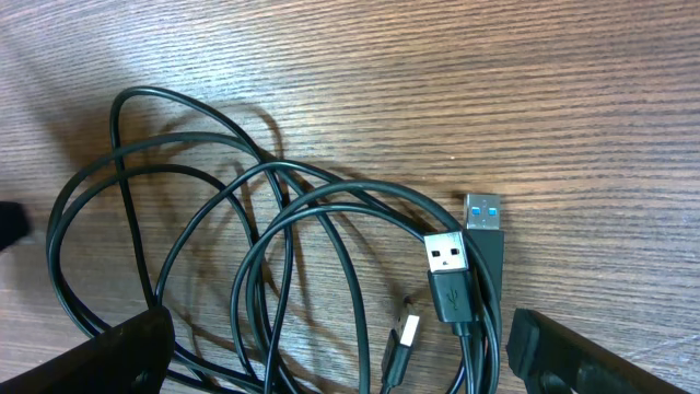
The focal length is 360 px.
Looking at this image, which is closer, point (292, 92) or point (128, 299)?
point (292, 92)

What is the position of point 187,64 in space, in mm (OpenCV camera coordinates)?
(-73, -60, 161)

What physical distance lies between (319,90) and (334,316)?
0.315 feet

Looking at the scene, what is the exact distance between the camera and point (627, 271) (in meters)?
0.12

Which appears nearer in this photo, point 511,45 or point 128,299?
point 511,45

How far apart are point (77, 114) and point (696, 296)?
10.83 inches

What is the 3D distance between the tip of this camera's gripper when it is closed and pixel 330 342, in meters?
0.07

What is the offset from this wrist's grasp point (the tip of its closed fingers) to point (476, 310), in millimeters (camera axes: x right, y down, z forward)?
(42, 2, 19)

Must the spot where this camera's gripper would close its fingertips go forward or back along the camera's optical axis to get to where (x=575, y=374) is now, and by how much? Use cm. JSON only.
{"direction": "back", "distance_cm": 2.4}

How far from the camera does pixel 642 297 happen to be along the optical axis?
0.394 feet

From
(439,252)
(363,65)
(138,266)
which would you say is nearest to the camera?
(439,252)

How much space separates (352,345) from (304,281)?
0.03 meters

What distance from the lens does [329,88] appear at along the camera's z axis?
143mm

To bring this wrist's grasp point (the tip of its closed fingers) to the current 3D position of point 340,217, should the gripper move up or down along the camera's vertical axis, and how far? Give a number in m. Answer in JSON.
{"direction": "up", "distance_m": 0.026}

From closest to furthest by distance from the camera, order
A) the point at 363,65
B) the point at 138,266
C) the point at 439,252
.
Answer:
the point at 439,252, the point at 363,65, the point at 138,266

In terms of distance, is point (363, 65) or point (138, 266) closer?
point (363, 65)

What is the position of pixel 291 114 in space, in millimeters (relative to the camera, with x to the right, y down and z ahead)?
(-23, -34, 149)

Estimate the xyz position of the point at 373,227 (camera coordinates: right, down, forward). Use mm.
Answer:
(11, 13, 144)

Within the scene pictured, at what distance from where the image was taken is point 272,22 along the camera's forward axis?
147 millimetres

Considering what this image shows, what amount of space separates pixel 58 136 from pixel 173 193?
8.0cm

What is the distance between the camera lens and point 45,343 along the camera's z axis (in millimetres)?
210

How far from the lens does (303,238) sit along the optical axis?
0.15m

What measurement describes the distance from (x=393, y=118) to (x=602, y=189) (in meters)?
0.08

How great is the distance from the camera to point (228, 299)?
6.63 inches

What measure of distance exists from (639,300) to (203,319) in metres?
0.18

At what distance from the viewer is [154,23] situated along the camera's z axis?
164 millimetres

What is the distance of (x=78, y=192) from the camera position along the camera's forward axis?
0.617 ft
